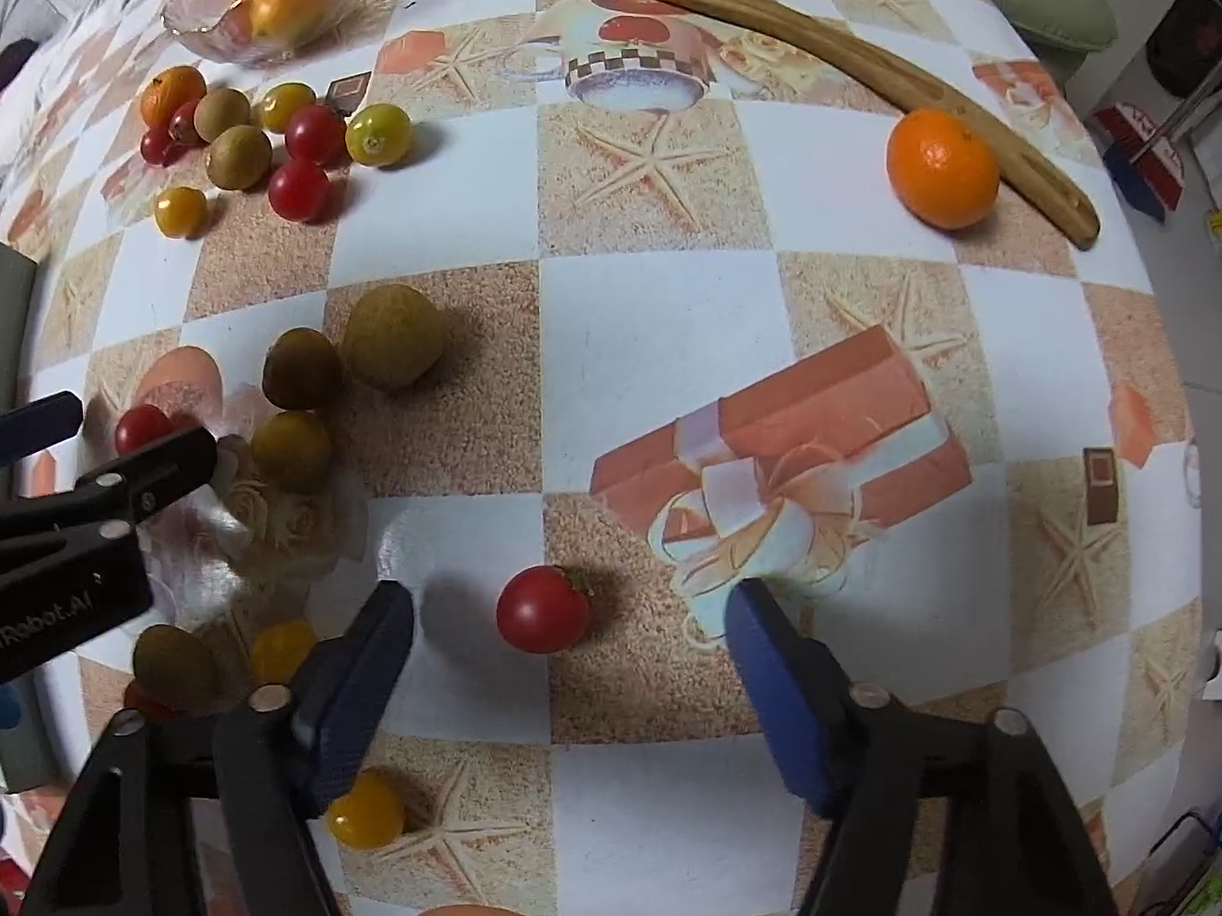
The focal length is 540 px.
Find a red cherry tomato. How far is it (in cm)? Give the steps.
Position in the image: (544, 613)
Endpoints: (509, 581), (572, 644)
Size in the image = √((572 - 509)² + (644 - 581)²) = 89 px
Physical size ≈ 1.9 cm
Depth = focal length · physical size / size in the image = 540 · 1.9 / 89 = 11.5 cm
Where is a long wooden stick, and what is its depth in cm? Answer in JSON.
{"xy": [893, 78], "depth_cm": 13.2}
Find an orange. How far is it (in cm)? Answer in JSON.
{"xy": [941, 173], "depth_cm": 11.0}
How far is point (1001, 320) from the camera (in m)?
0.124
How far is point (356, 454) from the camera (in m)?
0.137
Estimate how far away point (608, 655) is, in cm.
12.2
